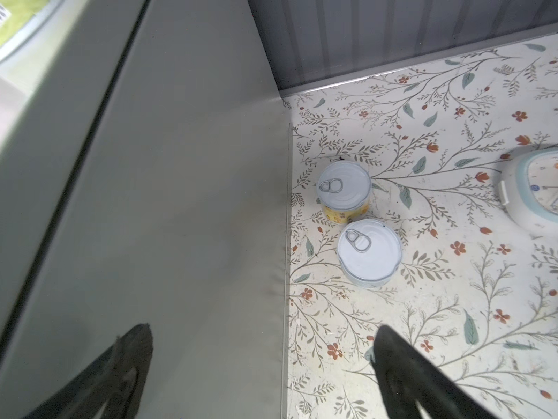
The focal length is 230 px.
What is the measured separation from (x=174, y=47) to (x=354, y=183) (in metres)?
0.270

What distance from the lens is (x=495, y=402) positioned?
0.271m

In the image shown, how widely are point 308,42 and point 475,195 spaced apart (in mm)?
380

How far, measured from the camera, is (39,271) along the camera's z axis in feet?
0.236

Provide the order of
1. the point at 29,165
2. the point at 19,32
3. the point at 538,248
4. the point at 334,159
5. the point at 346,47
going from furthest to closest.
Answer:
the point at 346,47 > the point at 334,159 > the point at 538,248 > the point at 19,32 > the point at 29,165

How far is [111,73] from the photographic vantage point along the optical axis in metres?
0.099

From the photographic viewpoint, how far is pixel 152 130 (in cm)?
12.3

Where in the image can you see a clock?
[555, 192]

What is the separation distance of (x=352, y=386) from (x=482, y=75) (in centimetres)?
49.1

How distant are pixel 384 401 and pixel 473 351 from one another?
0.281 meters

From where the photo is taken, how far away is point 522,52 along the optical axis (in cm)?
40.2

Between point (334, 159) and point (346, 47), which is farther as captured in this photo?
point (346, 47)

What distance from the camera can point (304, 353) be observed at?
33.4 cm

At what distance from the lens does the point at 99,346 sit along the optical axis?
3.55 inches

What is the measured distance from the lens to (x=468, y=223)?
33.7 cm

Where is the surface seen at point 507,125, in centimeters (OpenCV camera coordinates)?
(33.4, -11.6, 36.9)

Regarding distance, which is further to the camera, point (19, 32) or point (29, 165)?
point (19, 32)

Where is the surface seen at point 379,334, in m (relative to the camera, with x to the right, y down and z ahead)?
(0.039, 0.046, 0.097)
